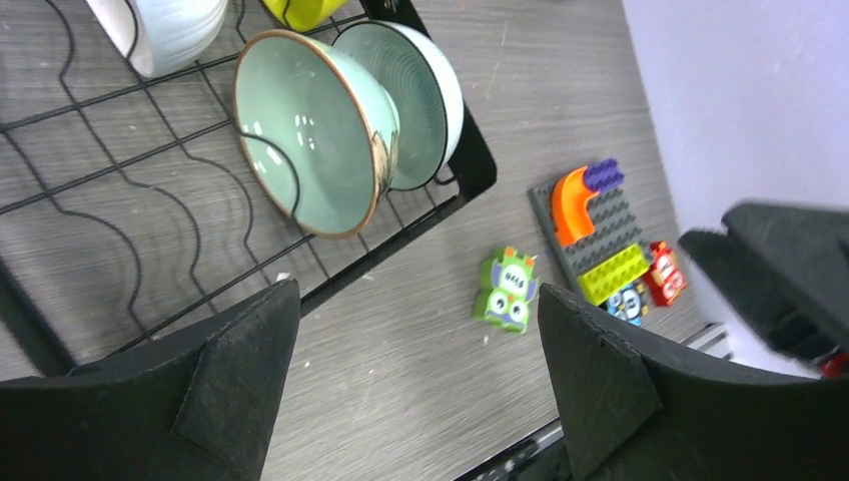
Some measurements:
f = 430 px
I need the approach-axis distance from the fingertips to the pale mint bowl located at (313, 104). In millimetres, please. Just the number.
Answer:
153
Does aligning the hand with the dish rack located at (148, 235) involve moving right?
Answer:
Nope.
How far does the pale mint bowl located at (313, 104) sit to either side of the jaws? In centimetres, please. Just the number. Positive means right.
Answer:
-6.5
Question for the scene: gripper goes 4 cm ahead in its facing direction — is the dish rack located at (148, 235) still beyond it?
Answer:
Yep.
